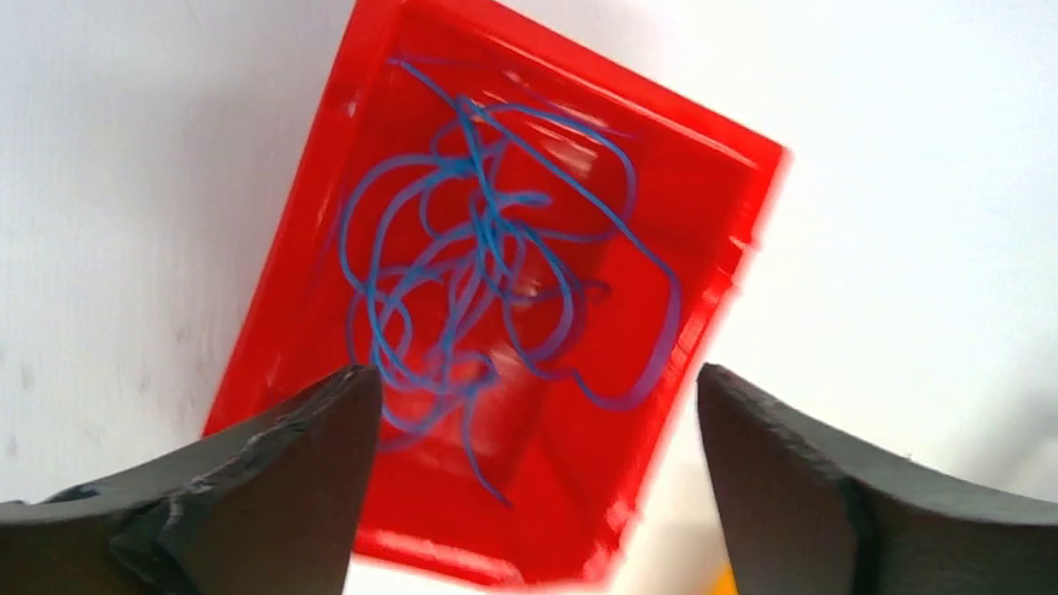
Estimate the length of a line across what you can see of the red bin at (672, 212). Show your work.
True size ≈ 18.0 cm
Edges: (367, 556), (585, 49)
Size in the image = √((585 − 367)² + (556 − 49)²) = 552 px
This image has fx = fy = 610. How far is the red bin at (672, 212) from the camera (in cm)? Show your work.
Distance from the camera = focal length × true size ÷ size in the image = 610 × 18.0 ÷ 552 = 19.9 cm
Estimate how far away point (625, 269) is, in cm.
22.4
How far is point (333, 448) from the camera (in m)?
0.112
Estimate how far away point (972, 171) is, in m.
0.295
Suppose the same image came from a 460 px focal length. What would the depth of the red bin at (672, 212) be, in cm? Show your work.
Distance from the camera = focal length × true size ÷ size in the image = 460 × 18.0 ÷ 552 = 15.0 cm
